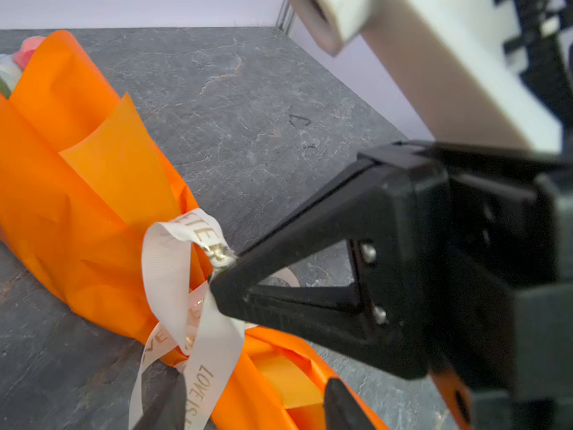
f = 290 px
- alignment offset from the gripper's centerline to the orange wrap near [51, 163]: Left by 137 mm, up by 36 mm.
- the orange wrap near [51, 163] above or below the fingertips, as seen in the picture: Above.
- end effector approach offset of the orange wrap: 146 mm.
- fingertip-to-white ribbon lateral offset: Left by 16 mm.
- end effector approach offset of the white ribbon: 37 mm.
